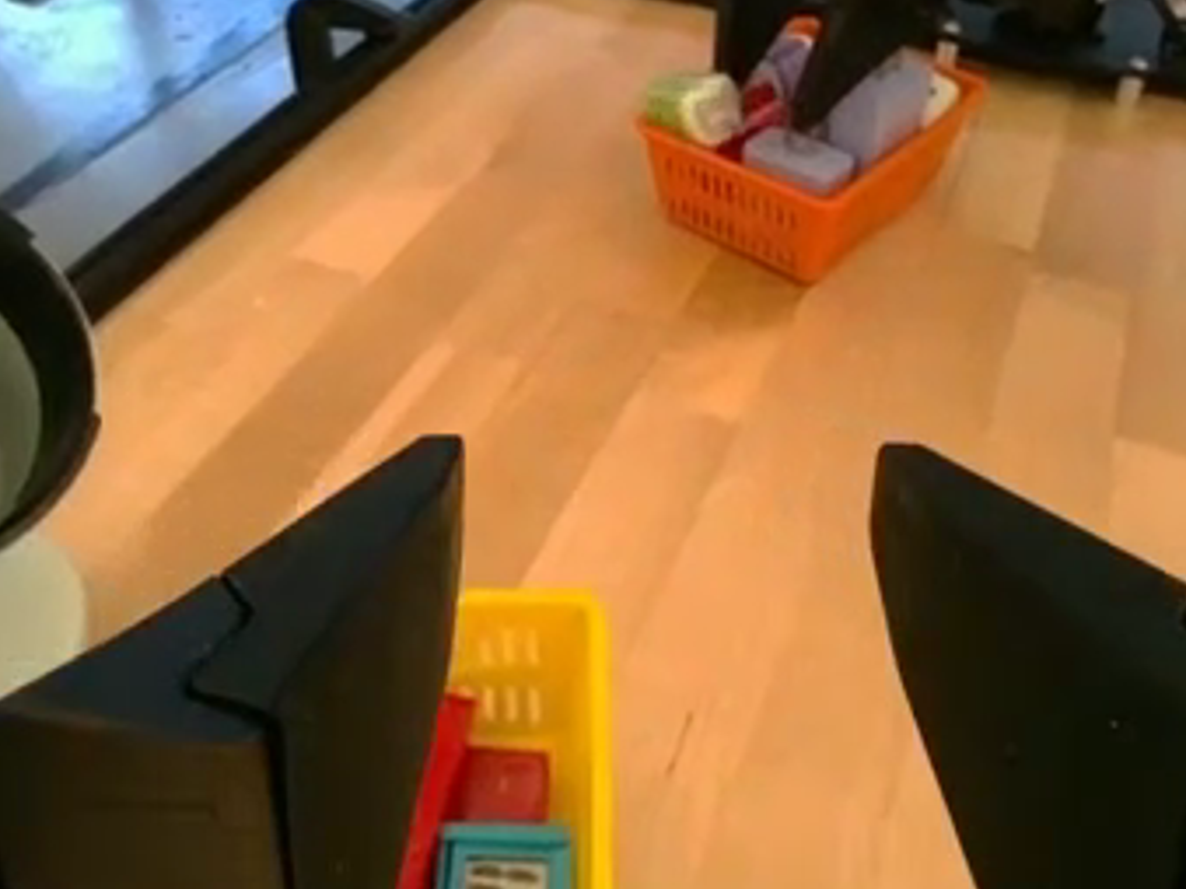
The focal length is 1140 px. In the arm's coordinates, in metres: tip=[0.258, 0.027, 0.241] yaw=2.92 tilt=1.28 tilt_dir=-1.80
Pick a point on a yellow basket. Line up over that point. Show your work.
Yellow basket: pixel (533, 649)
Going straight down, the gripper lands: below the image
Error right in the image ≈ -0.013 m
Error up in the image ≈ 0.131 m
Image right, in the arm's axes = (cos(yaw), sin(yaw)) = (cos(2.92), sin(2.92)) = (-0.976, 0.220)
Image up, in the arm's axes = (-sin(yaw), cos(yaw)) = (-0.220, -0.976)
Move = error right × image right + error up × image up = -0.013 × (-0.976, 0.220) + 0.131 × (-0.220, -0.976) = (-0.016, -0.131) m
Target = tip + move = (0.258, 0.027) + (-0.016, -0.131) = (0.242, -0.104) m
Length of the move = √((-0.016)² + (-0.131)²) = 0.132 m
Lined up before moving (within 0.02 m)? 0.132 ≥ 0.02, so no
